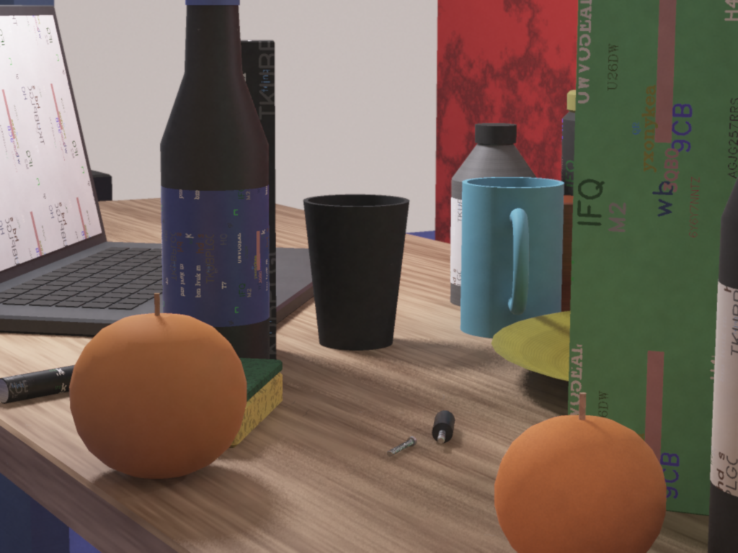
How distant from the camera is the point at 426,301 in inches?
46.66

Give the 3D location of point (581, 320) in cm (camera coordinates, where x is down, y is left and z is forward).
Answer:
(1.9, -9.1, 69.4)

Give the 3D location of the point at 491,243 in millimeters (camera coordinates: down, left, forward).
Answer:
(-21, -79, 1043)

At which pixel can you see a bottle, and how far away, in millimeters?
(216, 188), 871 millimeters

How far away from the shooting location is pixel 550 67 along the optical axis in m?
1.792

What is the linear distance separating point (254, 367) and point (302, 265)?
0.420 meters

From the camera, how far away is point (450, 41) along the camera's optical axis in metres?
1.961

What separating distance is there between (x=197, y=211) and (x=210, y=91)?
65 millimetres

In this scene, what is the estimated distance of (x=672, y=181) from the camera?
670mm

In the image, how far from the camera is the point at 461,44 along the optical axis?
1.941m

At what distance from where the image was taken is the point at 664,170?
67.1 cm

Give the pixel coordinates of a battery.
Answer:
(35, 384)

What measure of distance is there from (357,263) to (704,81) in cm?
37.6

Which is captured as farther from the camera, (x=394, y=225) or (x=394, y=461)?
(x=394, y=225)

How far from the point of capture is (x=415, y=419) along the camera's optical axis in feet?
2.776

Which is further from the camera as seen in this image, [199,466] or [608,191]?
[199,466]

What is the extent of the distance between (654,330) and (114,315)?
47.7cm

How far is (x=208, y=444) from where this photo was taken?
0.717m

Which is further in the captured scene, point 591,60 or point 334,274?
point 334,274
